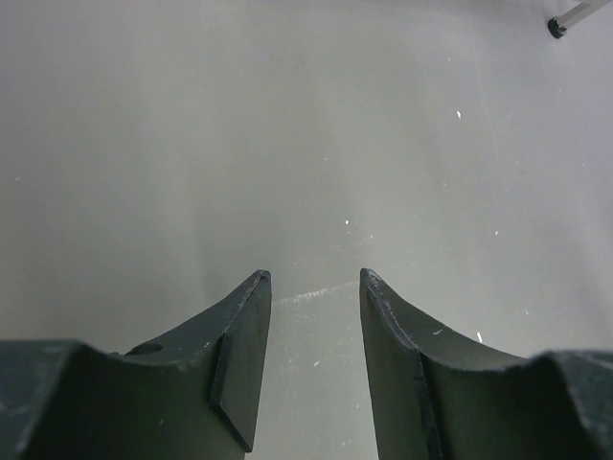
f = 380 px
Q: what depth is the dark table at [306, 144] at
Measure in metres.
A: It's about 0.249 metres away.
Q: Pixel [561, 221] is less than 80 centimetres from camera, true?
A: Yes
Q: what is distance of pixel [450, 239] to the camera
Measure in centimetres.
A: I'd estimate 29.2 centimetres.
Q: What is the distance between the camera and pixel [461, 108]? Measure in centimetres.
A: Close to 32.4 centimetres.
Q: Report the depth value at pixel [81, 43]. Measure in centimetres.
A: That's 19.9 centimetres.
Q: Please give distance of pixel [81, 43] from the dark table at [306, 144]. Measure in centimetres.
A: I'd say 13.8 centimetres.
